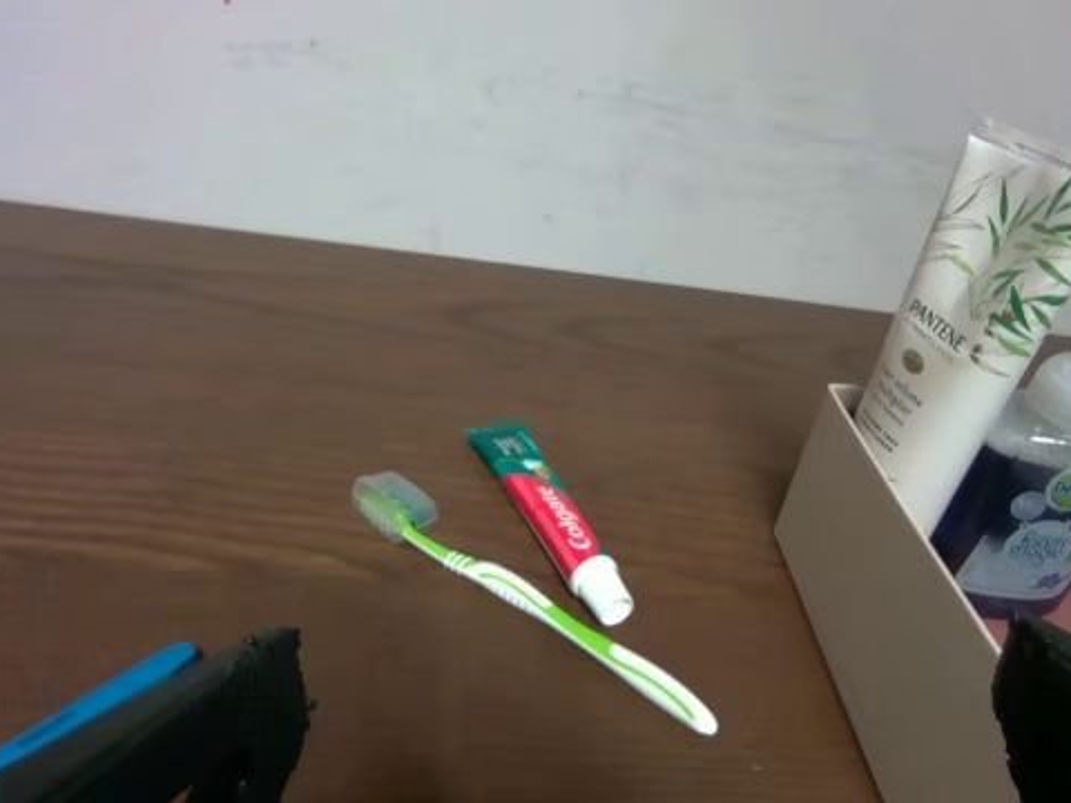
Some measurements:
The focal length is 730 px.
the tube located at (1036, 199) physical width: 53 millimeters.
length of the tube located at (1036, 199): 126 millimeters.
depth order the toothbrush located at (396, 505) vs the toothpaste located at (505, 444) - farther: The toothpaste.
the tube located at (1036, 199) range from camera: 238 millimeters.
